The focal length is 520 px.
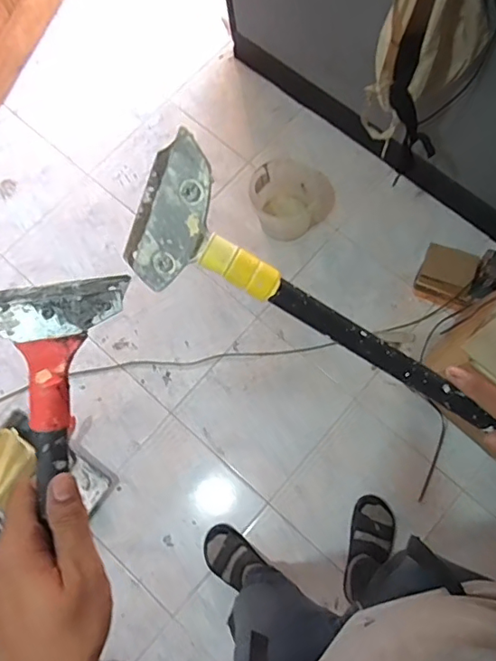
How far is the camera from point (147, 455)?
1.65m

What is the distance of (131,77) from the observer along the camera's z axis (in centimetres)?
223.8

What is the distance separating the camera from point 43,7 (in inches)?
86.21

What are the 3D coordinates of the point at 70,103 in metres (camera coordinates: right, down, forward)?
(-0.704, -0.905, 2.163)

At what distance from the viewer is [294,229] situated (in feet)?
5.91

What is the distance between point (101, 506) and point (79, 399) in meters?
0.34

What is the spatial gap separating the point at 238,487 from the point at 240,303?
591mm

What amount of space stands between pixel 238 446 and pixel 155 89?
1540 millimetres

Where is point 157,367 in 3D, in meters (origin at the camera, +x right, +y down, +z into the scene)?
(-0.290, 0.123, 1.738)

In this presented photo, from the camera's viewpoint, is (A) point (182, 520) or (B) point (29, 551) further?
(A) point (182, 520)

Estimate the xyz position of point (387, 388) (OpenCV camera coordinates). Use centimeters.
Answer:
(44.4, 18.5, 162.6)

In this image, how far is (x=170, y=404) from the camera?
1688 millimetres

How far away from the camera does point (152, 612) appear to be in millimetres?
1544

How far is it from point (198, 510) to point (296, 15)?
61.80 inches

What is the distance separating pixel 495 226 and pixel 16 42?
6.322 feet

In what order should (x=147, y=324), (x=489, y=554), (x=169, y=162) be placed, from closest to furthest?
(x=169, y=162) < (x=489, y=554) < (x=147, y=324)

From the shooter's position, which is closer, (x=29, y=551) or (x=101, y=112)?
(x=29, y=551)

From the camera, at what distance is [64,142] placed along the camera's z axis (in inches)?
81.70

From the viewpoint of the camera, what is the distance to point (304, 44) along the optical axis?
1.72 metres

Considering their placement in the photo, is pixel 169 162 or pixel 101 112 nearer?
pixel 169 162

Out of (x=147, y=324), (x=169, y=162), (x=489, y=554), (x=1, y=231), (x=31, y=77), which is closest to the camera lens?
(x=169, y=162)

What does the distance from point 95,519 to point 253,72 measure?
164.1 centimetres

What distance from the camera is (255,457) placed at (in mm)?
1615
